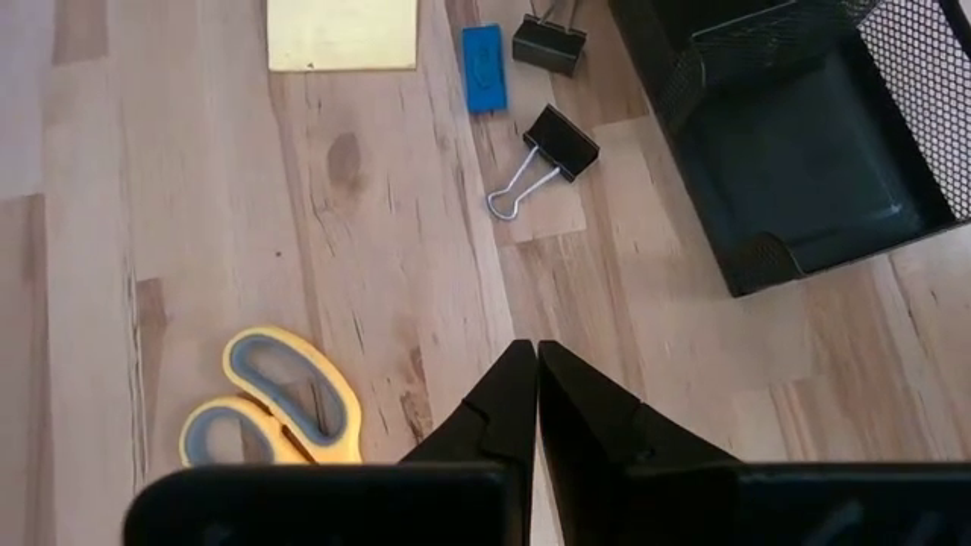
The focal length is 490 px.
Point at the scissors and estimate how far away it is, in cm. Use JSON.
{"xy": [270, 417], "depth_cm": 21.8}
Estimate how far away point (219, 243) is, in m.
0.24
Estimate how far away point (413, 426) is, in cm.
21.9
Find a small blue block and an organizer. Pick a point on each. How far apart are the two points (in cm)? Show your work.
Small blue block: at (480, 37), depth: about 24.5 cm
Organizer: at (810, 90), depth: about 23.4 cm
Difference across the image: about 16.2 cm
Depth difference = 24.5 - 23.4 = 1.1 cm
Straight-line distance = sqrt(difference across the image^2 + depth difference^2) = sqrt(16.2^2 + 1.1^2) = 16.2 cm
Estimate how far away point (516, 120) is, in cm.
24.2
